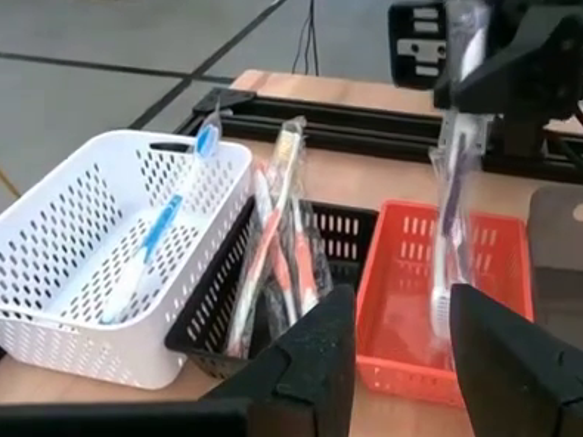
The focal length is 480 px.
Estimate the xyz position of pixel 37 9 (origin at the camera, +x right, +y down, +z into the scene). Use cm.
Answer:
(-185.2, -154.3, 377.3)

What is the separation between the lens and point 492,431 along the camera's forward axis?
7.7 centimetres

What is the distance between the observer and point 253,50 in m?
2.973

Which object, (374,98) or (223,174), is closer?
(223,174)

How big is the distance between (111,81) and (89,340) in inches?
109.75

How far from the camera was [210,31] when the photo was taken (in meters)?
3.248

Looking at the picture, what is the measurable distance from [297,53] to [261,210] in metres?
2.689

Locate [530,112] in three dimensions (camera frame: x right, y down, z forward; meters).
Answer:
(0.133, -0.059, 0.250)

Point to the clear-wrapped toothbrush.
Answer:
(452,200)

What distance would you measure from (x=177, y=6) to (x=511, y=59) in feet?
12.666

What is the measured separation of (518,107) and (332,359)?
0.733ft

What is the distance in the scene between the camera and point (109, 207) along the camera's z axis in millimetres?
458

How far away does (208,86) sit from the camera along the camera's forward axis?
2667mm

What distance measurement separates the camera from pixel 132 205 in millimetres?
474

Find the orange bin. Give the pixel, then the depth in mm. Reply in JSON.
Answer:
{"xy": [394, 315], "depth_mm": 365}

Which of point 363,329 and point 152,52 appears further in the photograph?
point 152,52

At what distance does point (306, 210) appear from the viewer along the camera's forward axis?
0.382 meters

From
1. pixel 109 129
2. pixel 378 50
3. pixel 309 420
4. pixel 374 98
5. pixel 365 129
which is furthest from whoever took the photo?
pixel 378 50

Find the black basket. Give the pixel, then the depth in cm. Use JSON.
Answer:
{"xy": [226, 294], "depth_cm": 36.4}

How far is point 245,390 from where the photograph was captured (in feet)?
0.206
